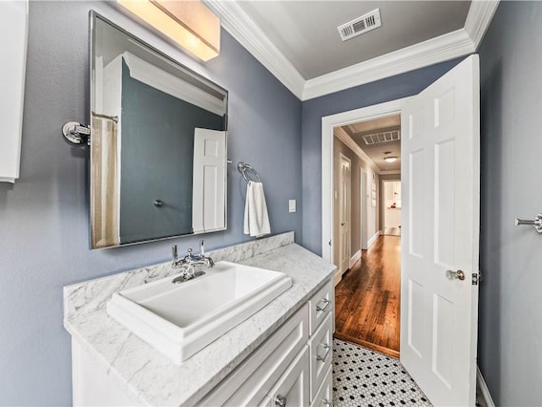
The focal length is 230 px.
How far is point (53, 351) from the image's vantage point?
739 mm

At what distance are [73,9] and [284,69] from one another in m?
1.46

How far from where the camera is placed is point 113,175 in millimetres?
864

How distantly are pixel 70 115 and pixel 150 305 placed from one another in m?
0.72

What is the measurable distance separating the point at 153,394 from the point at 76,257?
581 millimetres

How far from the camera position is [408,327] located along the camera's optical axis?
1683 mm

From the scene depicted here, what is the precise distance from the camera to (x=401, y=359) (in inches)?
69.5

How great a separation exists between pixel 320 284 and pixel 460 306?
80 centimetres

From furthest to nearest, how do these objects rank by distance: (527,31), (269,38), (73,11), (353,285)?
1. (353,285)
2. (269,38)
3. (527,31)
4. (73,11)

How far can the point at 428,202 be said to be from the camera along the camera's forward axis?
4.86ft

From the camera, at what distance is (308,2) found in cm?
136

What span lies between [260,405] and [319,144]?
2.00 meters

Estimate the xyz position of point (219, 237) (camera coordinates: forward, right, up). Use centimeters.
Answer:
(138, -31, -20)

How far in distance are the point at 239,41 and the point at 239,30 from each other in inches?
2.6

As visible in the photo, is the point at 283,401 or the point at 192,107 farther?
the point at 192,107

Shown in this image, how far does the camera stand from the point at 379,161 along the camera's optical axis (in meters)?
6.54

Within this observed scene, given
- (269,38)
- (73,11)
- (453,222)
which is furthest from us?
(269,38)

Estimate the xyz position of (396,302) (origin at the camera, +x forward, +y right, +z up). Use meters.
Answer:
(2.81, 1.51, -1.19)

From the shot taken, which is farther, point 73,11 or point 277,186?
point 277,186

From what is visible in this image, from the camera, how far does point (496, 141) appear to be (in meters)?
1.28

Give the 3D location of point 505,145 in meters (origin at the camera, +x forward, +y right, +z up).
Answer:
(1.18, 1.17, 0.29)

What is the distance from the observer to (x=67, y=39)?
772 millimetres

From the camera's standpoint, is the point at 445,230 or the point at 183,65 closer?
the point at 183,65
